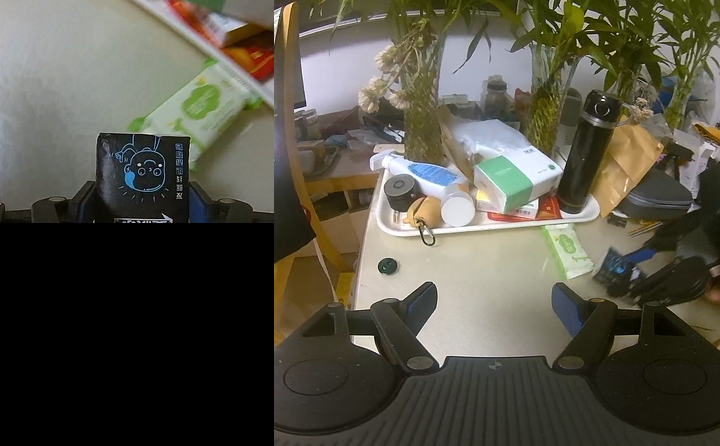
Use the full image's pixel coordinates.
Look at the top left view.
Compared with the black tissue pack located at (142, 190), is the point at (144, 123) farther from the camera?
(A) Yes
(B) No
(A)
Checking: how far is the point at (116, 145) from my camera right now?
(A) 3.0in
(B) 5.3in
(B)
ok so the point at (192, 89) and the point at (126, 42), which one is further away from the camera in this shot
(A) the point at (126, 42)
(B) the point at (192, 89)
(A)
What's the range from the camera to the point at (232, 168)?
(A) 9.4in
(B) 18.8in
(C) 37.7in
(D) 75.5in
(A)
the depth at the point at (250, 183)?
(A) 1.9in
(B) 0.9in
(C) 4.2in
(D) 9.2in
(D)
Determine the distance from the black tissue pack located at (142, 190) to the point at (141, 115).
(A) 3.5in
(B) 5.0in
(B)
What is the direct line distance between the point at (126, 42) and the point at (232, 168)?
(A) 29.2in
(B) 63.0in
(C) 13.6in
(D) 6.3in
(D)
